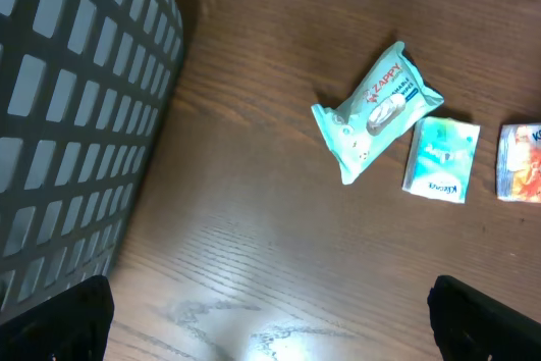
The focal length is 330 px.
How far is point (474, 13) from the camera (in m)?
0.325
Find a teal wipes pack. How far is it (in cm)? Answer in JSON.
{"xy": [392, 100], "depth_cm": 29.6}
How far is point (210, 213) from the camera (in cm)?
35.1
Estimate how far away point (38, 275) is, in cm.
19.9
